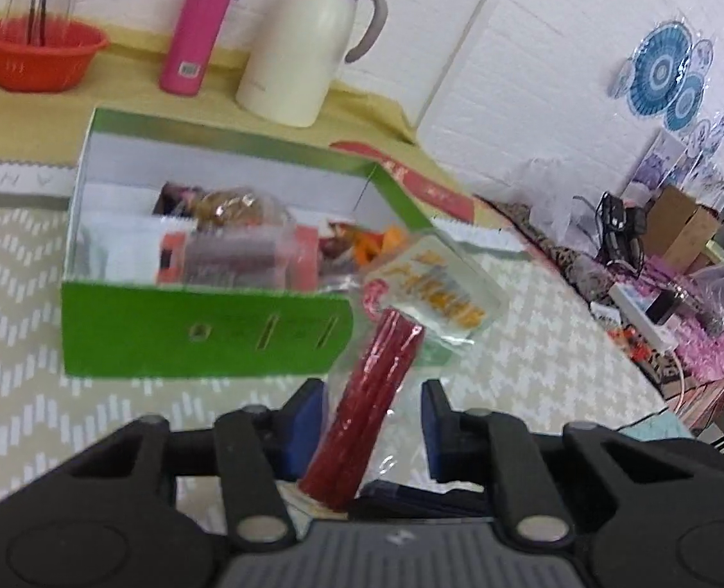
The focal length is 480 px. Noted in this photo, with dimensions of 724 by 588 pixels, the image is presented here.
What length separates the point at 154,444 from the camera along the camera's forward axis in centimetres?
8.4

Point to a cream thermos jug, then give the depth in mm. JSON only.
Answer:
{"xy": [307, 40], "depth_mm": 587}

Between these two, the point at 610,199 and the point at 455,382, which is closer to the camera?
the point at 455,382

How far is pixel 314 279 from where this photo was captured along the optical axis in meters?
0.27

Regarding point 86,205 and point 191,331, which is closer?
point 191,331

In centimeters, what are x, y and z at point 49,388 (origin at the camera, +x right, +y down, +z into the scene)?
(-16.5, 5.1, 20.8)

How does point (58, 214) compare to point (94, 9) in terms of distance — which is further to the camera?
point (94, 9)

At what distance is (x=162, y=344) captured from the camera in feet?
0.76

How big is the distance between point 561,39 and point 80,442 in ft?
3.54

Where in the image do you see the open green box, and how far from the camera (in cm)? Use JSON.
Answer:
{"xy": [198, 335], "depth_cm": 23.7}

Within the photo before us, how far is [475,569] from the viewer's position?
0.05 m

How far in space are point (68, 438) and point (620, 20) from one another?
4.089ft

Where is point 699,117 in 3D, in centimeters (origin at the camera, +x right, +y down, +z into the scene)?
(116.4, -61.2, 127.2)

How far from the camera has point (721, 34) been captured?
103.4 cm

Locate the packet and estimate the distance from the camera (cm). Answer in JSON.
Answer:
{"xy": [374, 399], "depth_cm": 15.4}

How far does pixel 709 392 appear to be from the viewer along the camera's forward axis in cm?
96.3

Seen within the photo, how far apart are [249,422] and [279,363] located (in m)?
0.19

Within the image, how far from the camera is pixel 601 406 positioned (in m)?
0.41

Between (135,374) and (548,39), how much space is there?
99.7cm

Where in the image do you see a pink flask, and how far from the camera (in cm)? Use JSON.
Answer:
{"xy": [201, 27], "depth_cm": 54.6}

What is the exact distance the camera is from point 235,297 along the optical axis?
0.23 meters
